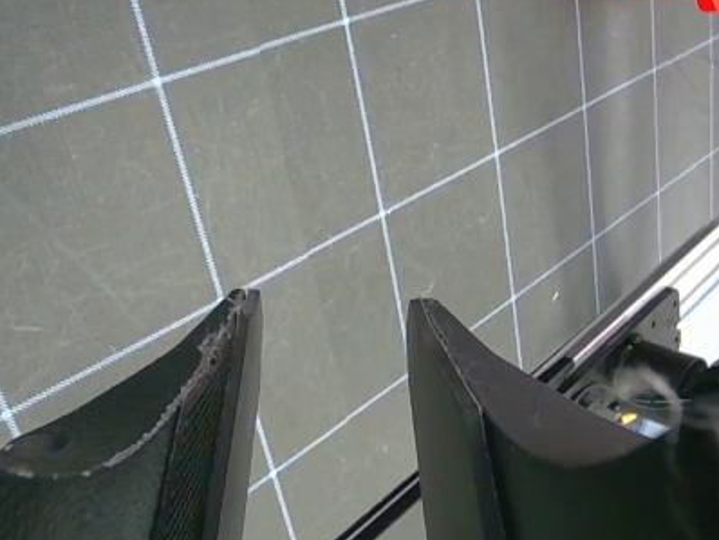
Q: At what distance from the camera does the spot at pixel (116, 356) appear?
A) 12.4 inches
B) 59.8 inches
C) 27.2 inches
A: A) 12.4 inches
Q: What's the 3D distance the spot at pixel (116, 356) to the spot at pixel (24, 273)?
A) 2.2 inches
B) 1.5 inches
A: A) 2.2 inches
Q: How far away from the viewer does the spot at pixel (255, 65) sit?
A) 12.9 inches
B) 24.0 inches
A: A) 12.9 inches
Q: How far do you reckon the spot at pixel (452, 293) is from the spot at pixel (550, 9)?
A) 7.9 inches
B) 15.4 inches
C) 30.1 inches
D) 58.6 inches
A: A) 7.9 inches
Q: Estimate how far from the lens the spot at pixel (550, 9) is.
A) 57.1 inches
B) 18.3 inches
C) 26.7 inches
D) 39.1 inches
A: B) 18.3 inches
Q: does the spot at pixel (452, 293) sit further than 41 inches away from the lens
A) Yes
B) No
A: B) No
